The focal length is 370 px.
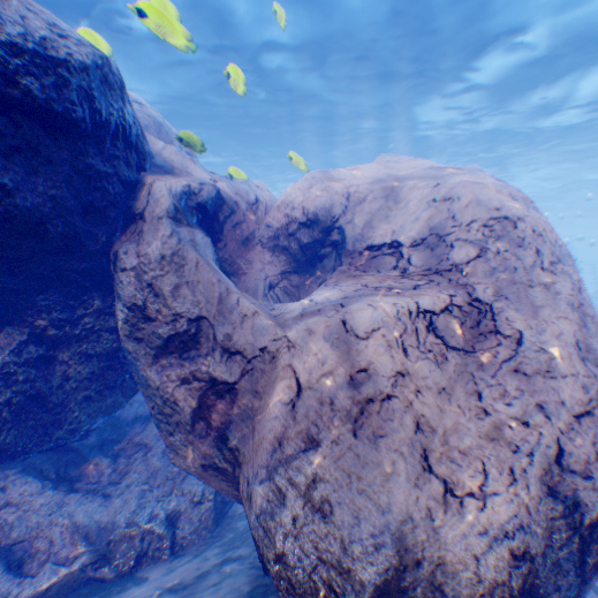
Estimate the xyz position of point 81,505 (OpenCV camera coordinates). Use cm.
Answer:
(-317, 299, 514)

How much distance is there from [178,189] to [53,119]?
5.19ft

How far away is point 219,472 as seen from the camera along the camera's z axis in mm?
4263

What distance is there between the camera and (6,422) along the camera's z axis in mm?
4328

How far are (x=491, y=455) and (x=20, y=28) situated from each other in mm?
5656

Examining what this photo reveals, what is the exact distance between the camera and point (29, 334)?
4431 millimetres

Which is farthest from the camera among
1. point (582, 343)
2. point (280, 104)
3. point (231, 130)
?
point (231, 130)

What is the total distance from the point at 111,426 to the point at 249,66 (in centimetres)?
1413

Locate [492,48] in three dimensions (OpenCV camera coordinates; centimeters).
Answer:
(693, -901, 1387)

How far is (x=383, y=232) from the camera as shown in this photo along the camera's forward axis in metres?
5.65

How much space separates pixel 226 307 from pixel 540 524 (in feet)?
12.1

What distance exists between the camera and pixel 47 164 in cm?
373

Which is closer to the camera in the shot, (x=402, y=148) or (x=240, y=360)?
(x=240, y=360)

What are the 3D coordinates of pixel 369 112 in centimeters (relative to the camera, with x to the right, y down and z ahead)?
(344, -928, 1877)

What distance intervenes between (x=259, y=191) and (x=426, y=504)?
5.50m

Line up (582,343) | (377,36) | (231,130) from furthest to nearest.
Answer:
(231,130)
(377,36)
(582,343)

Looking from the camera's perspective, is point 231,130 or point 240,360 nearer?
point 240,360

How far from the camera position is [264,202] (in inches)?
260

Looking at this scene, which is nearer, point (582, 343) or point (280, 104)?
point (582, 343)

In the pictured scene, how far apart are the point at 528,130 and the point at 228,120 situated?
54.2 feet

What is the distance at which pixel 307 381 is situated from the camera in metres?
3.86

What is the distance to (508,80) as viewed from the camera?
52.5 feet

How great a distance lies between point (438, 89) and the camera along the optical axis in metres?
16.6
